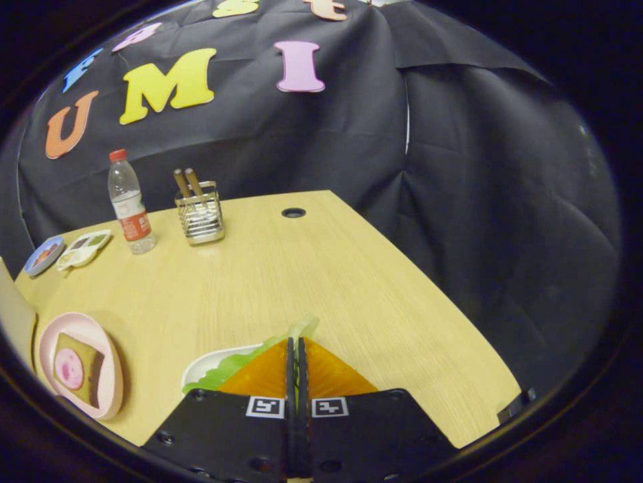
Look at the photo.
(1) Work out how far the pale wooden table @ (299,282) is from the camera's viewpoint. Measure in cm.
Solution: Depth: 29.4 centimetres.
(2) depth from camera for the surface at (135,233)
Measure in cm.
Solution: It's roughly 30.0 centimetres from the lens.
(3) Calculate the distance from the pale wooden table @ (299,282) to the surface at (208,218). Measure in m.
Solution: Estimated: 0.229 metres.
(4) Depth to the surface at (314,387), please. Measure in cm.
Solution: The surface at (314,387) sits about 8.0 centimetres away.
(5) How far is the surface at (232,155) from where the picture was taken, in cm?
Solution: That's 62.4 centimetres.
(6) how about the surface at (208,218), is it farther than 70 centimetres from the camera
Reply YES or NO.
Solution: NO
